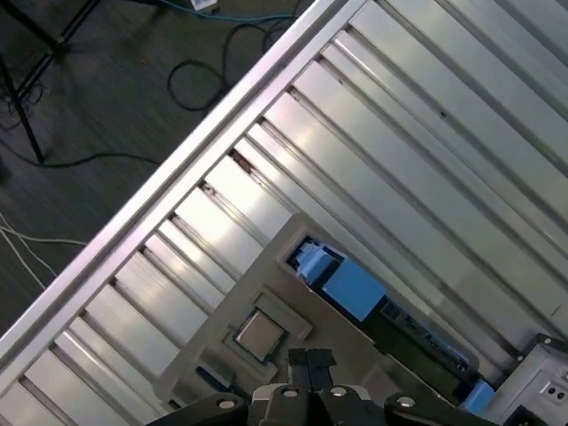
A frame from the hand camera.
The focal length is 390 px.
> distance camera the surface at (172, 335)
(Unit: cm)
About 34.7 centimeters from the camera.
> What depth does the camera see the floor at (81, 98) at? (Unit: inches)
Its depth is about 46.7 inches.
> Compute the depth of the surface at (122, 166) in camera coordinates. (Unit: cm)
Close to 118.3 centimeters.
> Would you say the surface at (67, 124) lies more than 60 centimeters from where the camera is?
Yes
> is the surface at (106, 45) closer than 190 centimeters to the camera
Yes
